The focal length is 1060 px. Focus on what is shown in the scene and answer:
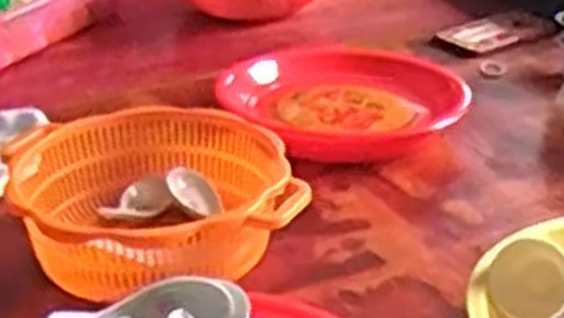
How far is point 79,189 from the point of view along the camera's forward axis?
0.939 m

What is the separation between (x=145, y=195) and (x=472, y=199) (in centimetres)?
29.5

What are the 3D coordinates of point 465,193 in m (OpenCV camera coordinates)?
(0.169, 0.032, 0.967)

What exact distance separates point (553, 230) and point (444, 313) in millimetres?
106

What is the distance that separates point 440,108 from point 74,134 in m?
0.381

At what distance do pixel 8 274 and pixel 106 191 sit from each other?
0.121m

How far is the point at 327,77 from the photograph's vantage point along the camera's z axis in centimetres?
118.2

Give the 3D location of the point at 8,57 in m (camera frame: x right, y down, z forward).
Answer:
(-0.332, -0.124, 1.301)

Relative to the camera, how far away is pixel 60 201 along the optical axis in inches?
36.65

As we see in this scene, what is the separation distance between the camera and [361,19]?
4.736 ft

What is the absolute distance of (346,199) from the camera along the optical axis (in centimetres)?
95.7

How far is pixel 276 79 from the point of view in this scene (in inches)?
46.63

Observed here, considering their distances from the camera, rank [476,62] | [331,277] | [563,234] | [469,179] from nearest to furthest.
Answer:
[563,234] < [331,277] < [469,179] < [476,62]

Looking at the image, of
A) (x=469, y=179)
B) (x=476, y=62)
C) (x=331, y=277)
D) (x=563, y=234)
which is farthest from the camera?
(x=476, y=62)

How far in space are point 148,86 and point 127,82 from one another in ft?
0.077

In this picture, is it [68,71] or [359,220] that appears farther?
[68,71]

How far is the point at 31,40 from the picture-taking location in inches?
52.13

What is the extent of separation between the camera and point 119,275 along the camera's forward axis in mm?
817

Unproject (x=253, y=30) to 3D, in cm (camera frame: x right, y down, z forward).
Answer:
(-3.7, -17.0, 139.4)

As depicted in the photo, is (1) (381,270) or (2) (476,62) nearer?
(1) (381,270)

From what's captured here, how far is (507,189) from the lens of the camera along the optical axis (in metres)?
0.980

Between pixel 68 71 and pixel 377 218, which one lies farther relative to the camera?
pixel 68 71

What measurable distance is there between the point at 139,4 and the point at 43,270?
0.720 meters
